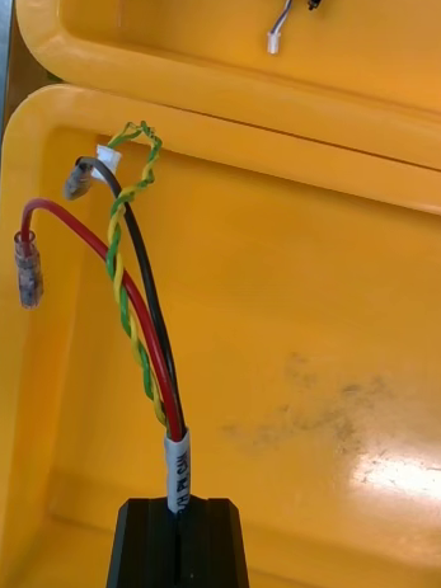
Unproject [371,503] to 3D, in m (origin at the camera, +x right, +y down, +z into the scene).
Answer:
(0.093, 0.129, 0.322)

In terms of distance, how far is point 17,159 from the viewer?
0.602 feet

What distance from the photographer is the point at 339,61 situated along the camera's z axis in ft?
0.735

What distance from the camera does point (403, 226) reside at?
25.3 cm

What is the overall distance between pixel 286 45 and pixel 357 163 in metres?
0.080

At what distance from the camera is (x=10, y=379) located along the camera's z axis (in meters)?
0.224

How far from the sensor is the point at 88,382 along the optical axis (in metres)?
0.299

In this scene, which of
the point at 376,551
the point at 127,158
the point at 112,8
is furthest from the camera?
the point at 376,551

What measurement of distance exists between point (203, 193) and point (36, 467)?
0.645 feet

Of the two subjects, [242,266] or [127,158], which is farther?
[242,266]

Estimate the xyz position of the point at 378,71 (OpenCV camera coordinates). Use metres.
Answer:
(0.070, -0.100, 0.225)

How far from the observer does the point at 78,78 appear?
17.2cm

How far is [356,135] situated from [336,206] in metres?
0.075

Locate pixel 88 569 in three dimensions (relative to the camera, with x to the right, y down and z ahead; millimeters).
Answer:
(-84, 175, 319)

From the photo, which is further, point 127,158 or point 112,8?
point 127,158

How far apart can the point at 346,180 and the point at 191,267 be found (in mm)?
106

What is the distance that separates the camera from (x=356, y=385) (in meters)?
0.289

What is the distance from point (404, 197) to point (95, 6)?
14.2cm

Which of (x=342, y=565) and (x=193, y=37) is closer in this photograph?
(x=193, y=37)

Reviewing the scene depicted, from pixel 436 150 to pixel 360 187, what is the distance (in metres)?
0.028

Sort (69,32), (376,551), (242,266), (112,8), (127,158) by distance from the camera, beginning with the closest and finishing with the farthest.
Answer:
(69,32) < (112,8) < (127,158) < (242,266) < (376,551)

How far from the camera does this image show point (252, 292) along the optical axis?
0.885ft

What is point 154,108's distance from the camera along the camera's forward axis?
175 millimetres
